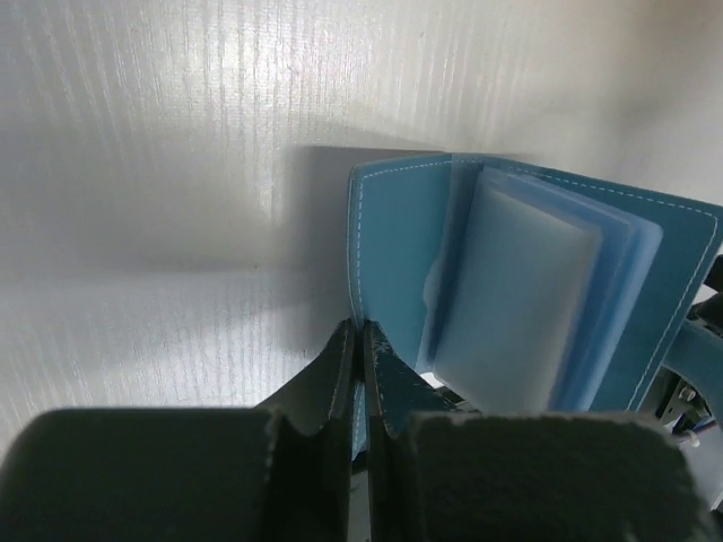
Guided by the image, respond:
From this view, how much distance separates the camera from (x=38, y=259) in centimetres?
11.6

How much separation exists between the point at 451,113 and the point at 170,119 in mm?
92

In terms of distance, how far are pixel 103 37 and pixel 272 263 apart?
75mm

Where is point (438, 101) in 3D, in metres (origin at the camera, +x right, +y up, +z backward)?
(0.027, 0.061, -0.151)

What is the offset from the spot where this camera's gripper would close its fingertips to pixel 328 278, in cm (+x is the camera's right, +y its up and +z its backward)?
(-1.0, 1.8, -1.3)

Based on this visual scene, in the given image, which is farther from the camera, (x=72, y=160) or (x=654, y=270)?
(x=654, y=270)

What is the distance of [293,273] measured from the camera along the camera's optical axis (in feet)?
0.507

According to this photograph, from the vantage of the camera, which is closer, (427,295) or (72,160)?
(72,160)

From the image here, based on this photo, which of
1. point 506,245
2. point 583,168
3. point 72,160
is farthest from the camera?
point 583,168

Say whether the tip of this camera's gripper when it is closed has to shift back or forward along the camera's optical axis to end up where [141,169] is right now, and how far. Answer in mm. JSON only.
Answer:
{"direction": "back", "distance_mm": 32}

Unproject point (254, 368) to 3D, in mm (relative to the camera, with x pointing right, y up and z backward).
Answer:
(-39, -33, -166)

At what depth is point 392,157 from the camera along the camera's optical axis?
0.152 meters

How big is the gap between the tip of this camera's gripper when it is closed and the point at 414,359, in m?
0.050

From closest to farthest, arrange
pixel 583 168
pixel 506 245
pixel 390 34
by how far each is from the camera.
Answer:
pixel 390 34
pixel 506 245
pixel 583 168

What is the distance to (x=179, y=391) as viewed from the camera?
0.155 m

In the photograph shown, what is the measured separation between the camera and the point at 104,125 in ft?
0.360

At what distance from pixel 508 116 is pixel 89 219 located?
0.145 m

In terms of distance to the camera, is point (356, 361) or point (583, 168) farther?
point (583, 168)

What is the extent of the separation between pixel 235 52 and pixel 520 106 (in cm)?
10.7

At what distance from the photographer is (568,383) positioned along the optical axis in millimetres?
148

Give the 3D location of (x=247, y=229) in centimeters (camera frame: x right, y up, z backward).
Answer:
(-3.5, 1.6, -13.9)

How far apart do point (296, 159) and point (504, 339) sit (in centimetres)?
9.7

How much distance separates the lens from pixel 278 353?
16.8 centimetres

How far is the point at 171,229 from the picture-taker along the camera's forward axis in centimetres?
12.9

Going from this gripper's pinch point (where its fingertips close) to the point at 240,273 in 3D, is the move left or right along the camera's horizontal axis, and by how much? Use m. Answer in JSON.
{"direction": "left", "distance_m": 0.037}

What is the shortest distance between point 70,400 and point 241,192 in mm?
84

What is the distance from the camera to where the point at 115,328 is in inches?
5.29
